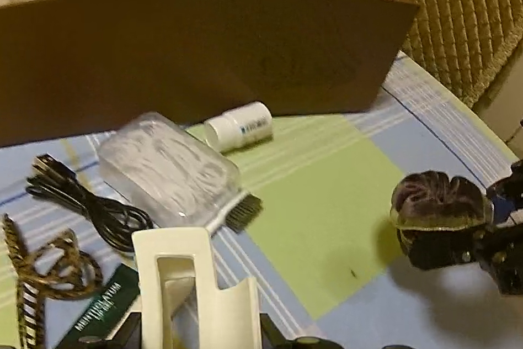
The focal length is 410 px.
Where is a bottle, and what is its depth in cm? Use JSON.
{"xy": [244, 126], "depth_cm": 29.2}
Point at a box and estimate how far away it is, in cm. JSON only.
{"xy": [78, 19], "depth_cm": 21.3}
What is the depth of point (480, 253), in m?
0.170
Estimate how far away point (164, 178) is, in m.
0.262
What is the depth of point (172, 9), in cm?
22.3
